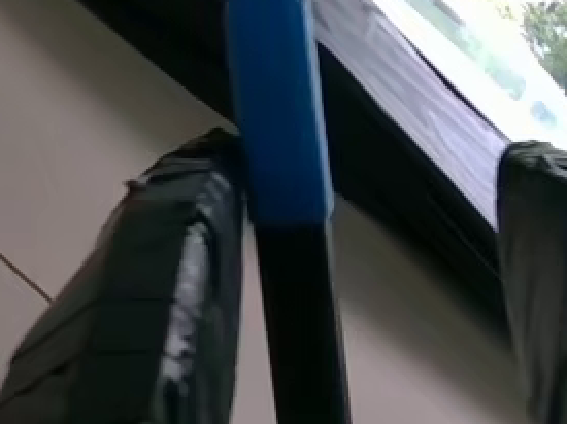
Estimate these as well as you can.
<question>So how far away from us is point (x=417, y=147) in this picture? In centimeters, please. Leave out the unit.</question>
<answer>31</answer>
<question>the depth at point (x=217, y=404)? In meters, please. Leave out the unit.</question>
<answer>0.08</answer>
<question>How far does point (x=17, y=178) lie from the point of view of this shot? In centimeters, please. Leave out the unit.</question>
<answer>24</answer>
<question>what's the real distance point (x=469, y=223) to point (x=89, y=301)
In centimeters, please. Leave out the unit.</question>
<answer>26</answer>
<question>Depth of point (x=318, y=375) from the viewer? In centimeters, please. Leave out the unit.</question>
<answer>10</answer>
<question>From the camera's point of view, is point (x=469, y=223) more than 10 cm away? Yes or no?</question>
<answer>yes</answer>
